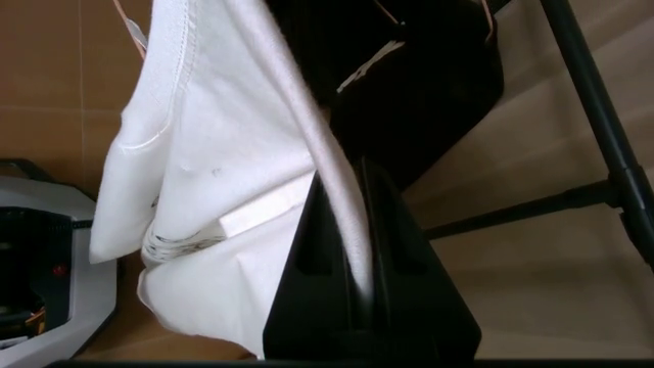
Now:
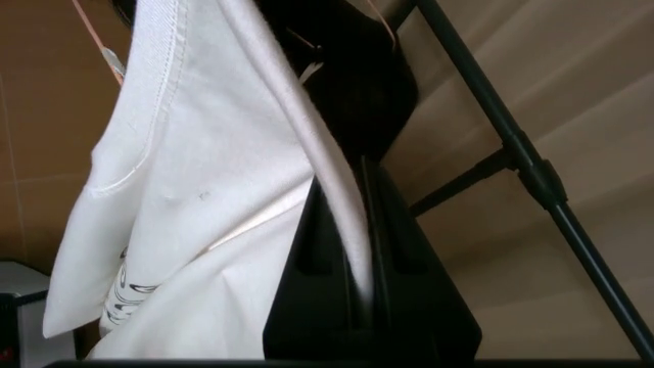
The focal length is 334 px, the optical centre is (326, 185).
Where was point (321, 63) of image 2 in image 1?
[402, 43]
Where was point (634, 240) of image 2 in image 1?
out of view
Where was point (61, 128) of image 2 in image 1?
[128, 64]
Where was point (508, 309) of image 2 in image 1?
[550, 340]
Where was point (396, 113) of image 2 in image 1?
[473, 109]
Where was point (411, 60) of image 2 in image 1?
[502, 52]
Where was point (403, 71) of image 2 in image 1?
[492, 63]
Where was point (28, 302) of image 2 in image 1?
[81, 227]
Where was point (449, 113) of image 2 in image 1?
[533, 119]
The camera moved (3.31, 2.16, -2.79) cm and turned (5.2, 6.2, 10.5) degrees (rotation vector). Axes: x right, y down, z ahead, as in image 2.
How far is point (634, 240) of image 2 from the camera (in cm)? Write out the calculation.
Same point in image 1: out of view, so can't triangulate
Depth: about 47.0 cm
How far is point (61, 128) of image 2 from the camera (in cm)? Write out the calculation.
Same point in image 1: (128, 64)
Lens distortion: small
Corrected for the turn = (128, 64) rotated by (-5.2, -6.2, -10.5) degrees = (64, 132)
Disparity in y = 132 - 128 = 4 px, too small to triangulate
Depth: about 117.5 cm
